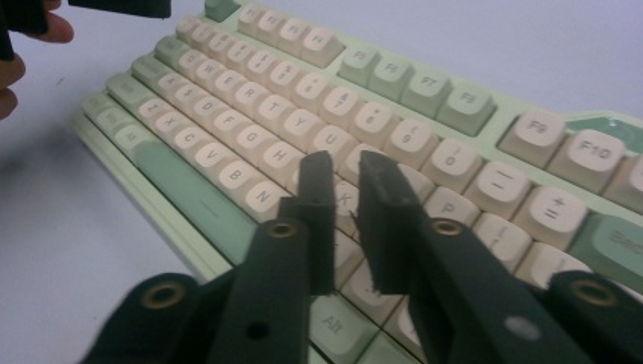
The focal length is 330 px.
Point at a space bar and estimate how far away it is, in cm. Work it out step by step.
Location: (217, 217)
Opposite edges: (182, 212), (210, 184)
Span in pixels = √((210 − 182)² + (212 − 184)²) = 40 px
Real span ≈ 1.7 cm
Depth = focal length × real span ÷ span in pixels = 330 × 1.7 ÷ 40 = 14.0 cm
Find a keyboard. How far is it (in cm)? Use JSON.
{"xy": [258, 88], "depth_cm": 17.2}
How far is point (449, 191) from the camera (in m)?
0.122
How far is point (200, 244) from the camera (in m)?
0.138
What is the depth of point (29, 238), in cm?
18.4
